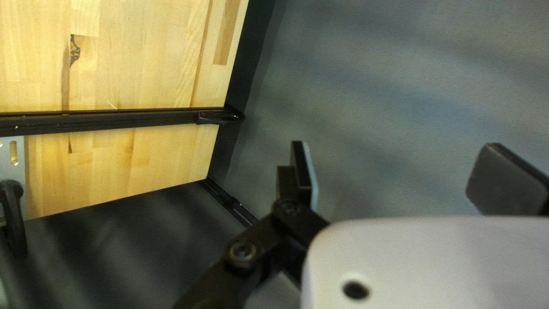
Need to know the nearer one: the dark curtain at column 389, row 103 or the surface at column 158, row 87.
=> the surface at column 158, row 87
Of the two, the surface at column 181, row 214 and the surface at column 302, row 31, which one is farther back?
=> the surface at column 181, row 214
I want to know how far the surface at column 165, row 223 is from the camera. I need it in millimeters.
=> 705 millimetres
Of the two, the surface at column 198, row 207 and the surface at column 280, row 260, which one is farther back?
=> the surface at column 198, row 207
